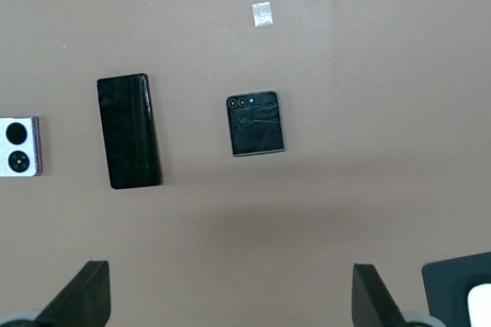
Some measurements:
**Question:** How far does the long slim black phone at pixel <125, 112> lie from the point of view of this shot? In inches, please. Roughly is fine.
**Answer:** roughly 22 in

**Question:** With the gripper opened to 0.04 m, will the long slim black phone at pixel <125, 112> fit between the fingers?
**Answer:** no

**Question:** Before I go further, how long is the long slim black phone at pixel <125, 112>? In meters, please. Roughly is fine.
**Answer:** roughly 0.15 m

